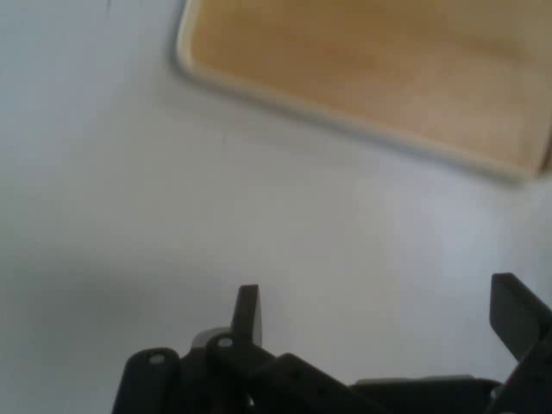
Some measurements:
distance from the point at 266,37 to the counter near 130,190 ... 148 millimeters
distance from the tray near 379,69 to the point at 365,272 ... 149 millimeters
distance from the point at 320,316 to the point at 160,318 ... 114 millimeters
distance from the point at 164,27 to the point at 255,219 ... 154 millimeters
camera range to the counter near 130,190 ... 376 millimeters
the point at 247,267 depth estimate ... 377 millimeters
the point at 320,316 distance to camera ... 378 millimeters
